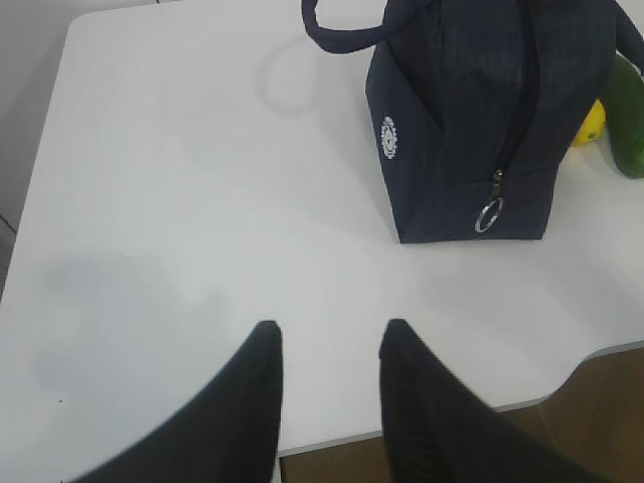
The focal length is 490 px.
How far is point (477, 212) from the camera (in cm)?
36.5
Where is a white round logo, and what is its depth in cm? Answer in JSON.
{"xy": [387, 131], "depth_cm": 40.2}
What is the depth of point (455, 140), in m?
0.32
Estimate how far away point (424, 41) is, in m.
0.32
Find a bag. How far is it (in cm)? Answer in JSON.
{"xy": [484, 88], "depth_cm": 29.6}
